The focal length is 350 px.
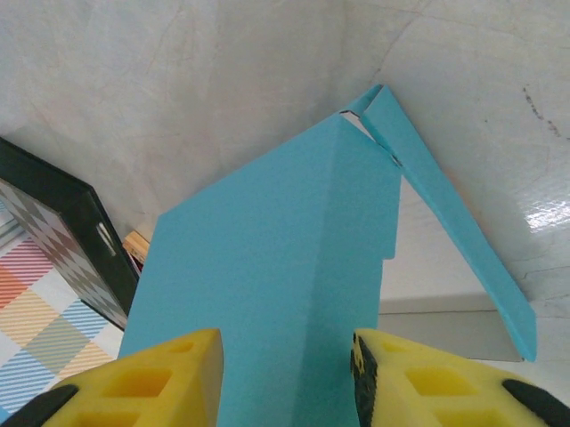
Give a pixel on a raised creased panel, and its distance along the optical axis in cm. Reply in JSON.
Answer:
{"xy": [267, 249], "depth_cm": 13.4}

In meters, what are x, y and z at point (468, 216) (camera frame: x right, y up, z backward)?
(0.081, -0.001, -0.150)

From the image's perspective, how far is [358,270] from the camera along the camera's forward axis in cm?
11.7

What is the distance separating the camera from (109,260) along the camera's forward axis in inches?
17.24

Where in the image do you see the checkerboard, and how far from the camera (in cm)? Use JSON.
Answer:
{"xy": [62, 240], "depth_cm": 42.4}

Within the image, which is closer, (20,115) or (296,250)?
(296,250)

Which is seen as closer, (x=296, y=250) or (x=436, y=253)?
(x=296, y=250)

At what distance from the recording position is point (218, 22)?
0.517 ft

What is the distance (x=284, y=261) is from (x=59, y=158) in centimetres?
34.9

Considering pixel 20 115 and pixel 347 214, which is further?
pixel 20 115

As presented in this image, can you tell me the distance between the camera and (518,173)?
0.131m

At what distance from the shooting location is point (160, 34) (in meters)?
0.180

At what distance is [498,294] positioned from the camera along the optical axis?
0.150 meters

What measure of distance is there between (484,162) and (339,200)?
63 millimetres

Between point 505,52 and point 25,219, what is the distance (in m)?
0.538

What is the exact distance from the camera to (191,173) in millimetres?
251

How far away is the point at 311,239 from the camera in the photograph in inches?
4.57

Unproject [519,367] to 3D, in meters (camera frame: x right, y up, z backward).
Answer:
(0.137, -0.088, -0.199)

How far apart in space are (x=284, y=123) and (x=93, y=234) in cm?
31.8
